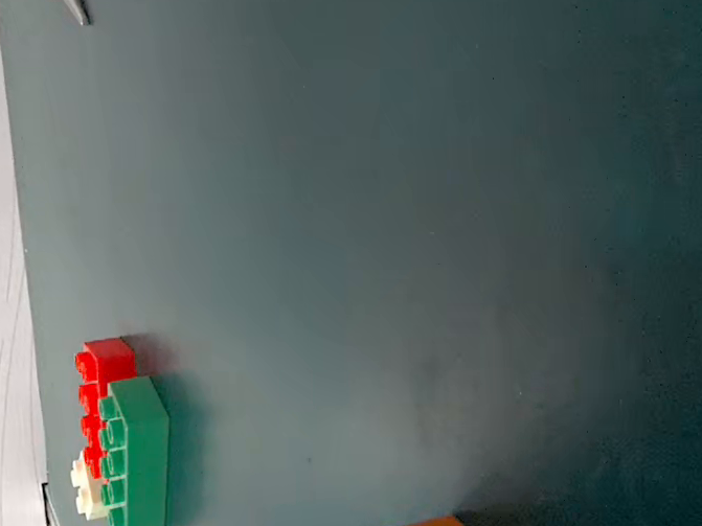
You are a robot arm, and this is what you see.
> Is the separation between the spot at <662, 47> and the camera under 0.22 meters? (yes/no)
Yes
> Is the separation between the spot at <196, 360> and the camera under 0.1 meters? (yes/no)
No
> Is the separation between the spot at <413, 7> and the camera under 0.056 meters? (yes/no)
No
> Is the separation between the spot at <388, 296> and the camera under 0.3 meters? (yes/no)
Yes
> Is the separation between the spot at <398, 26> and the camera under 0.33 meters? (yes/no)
Yes
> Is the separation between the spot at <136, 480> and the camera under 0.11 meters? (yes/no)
No
